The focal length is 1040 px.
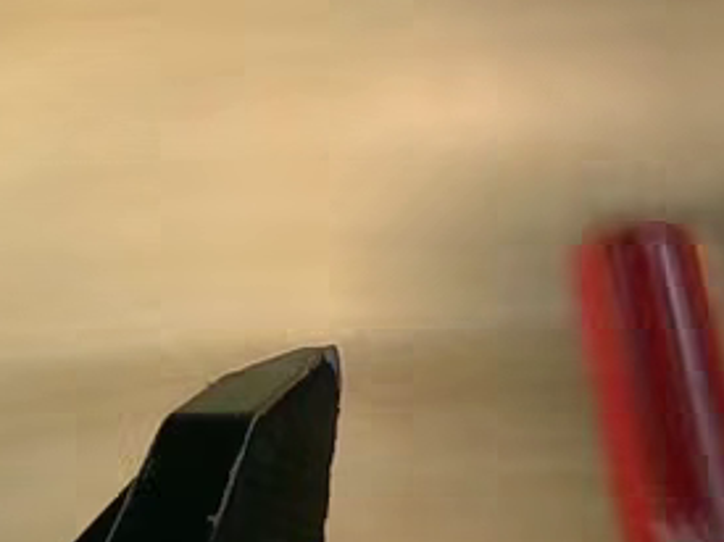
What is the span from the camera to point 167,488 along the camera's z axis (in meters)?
0.074

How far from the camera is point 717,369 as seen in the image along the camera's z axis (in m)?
0.154

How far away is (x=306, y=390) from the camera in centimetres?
9.2

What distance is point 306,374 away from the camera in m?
0.093

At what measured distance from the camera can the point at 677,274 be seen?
0.524ft
